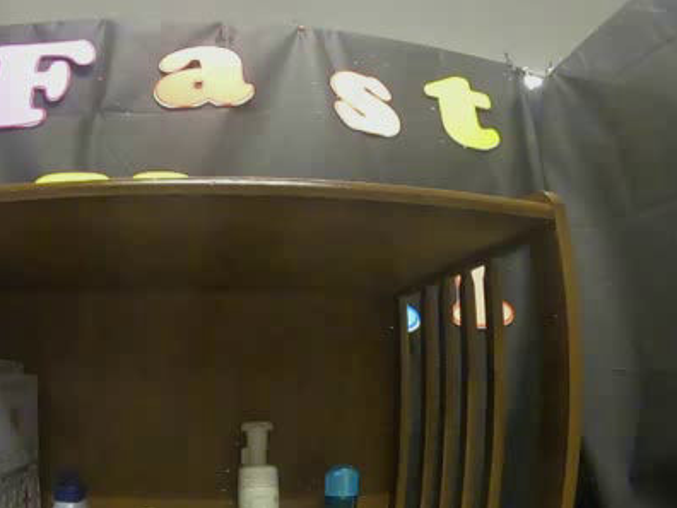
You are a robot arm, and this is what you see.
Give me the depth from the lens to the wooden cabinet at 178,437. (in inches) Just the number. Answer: 23.7
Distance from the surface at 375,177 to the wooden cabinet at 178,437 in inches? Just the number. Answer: 34.0
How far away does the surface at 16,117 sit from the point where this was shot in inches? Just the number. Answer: 45.1
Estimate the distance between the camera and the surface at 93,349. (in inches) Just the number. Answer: 24.1
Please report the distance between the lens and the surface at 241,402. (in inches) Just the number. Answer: 24.9
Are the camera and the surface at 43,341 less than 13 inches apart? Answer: no
